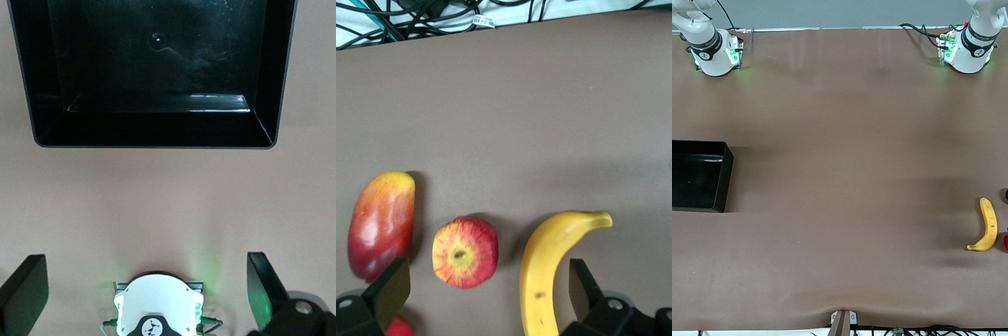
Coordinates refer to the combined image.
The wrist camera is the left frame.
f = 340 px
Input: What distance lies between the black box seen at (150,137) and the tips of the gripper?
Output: About 315 millimeters from the black box seen at (150,137).
